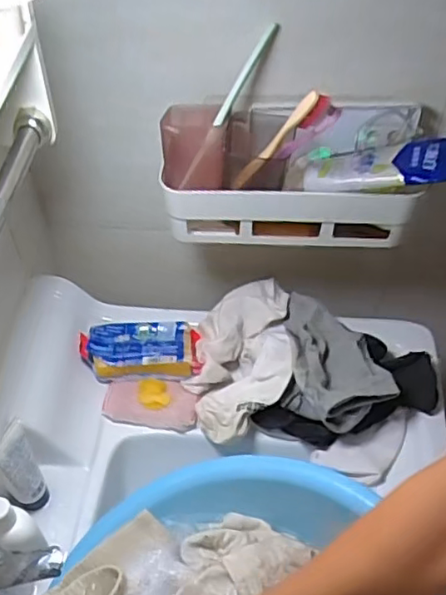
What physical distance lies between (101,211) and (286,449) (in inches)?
14.92

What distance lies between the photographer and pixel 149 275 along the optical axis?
2.738 feet

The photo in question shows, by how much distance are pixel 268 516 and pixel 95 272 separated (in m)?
0.426

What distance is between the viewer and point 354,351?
0.652m

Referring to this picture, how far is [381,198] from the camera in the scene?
0.604 metres

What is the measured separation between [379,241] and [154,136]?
272 millimetres

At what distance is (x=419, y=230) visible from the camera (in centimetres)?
74.7

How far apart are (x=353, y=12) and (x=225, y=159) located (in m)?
0.168

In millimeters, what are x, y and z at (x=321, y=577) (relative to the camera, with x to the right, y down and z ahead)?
(66, 188, 377)

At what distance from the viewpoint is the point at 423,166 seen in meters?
0.588

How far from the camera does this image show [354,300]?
843 millimetres

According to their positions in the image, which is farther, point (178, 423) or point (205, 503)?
point (178, 423)

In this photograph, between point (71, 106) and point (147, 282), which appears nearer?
point (71, 106)

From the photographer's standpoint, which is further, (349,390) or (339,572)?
(349,390)

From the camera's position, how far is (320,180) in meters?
0.620

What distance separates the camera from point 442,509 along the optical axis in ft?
1.130

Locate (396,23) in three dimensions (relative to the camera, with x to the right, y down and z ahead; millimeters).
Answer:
(151, -237, 612)

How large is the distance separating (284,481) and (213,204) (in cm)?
27.9

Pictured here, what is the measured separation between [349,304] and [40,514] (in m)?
0.499

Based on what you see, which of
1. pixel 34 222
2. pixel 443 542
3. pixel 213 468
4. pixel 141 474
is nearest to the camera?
pixel 443 542

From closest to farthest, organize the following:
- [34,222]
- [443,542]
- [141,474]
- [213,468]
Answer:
1. [443,542]
2. [213,468]
3. [141,474]
4. [34,222]

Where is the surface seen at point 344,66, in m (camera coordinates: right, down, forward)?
(0.112, -0.215, 0.642)

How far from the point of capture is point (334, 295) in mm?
841
